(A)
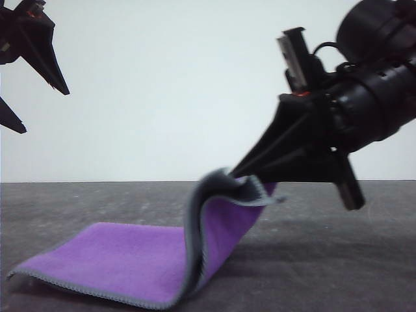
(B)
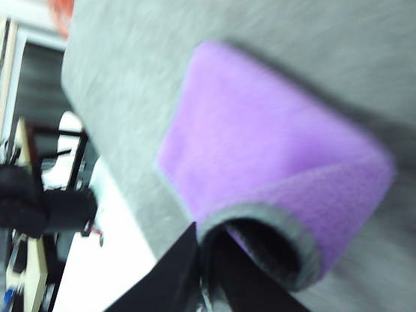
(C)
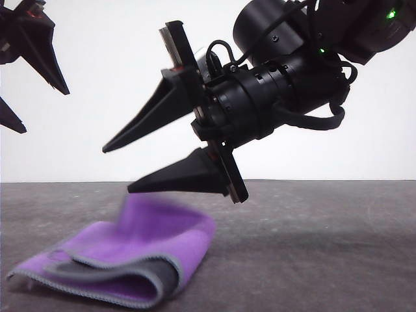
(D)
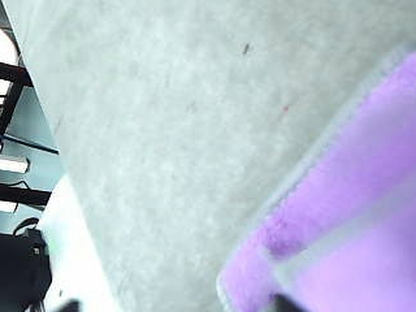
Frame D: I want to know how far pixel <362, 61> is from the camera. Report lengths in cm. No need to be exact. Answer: 20 centimeters.
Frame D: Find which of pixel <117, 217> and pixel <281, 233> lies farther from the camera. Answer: Pixel <117, 217>.
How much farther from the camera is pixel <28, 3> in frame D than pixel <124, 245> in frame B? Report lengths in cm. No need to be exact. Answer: 18 centimeters.
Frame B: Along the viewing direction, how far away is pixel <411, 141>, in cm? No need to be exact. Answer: 14 centimeters.
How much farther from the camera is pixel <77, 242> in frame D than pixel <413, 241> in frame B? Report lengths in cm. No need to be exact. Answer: 23 centimeters.
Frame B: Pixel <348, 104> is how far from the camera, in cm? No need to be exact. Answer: 16 centimeters.
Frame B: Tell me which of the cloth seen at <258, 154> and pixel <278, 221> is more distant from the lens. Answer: The cloth seen at <258, 154>.
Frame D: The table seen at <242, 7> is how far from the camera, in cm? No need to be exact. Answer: 27 centimeters.
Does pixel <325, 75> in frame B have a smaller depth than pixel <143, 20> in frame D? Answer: Yes.
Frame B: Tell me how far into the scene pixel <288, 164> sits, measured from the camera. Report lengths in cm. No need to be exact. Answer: 17 centimeters.
